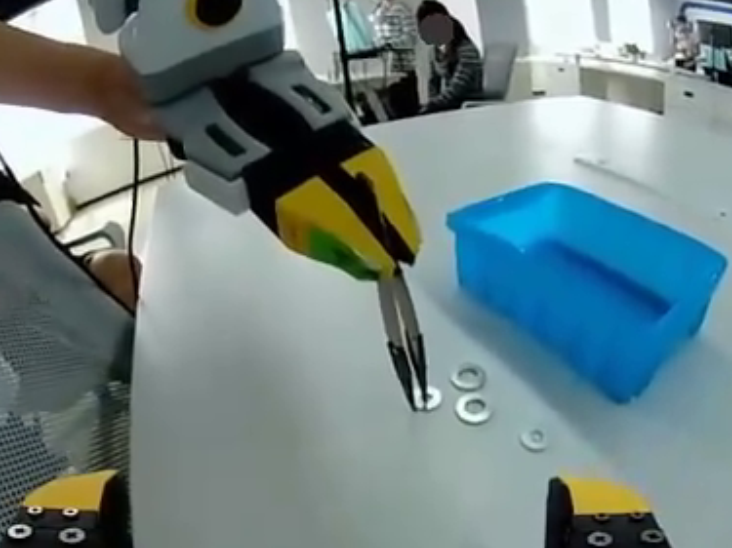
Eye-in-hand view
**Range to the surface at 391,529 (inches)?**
6 inches

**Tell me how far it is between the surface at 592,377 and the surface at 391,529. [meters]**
0.13 meters

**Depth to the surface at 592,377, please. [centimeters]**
19 centimeters

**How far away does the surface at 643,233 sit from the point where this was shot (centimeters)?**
25 centimeters

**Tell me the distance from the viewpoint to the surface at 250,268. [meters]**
0.36 meters

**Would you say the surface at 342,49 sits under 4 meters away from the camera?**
yes

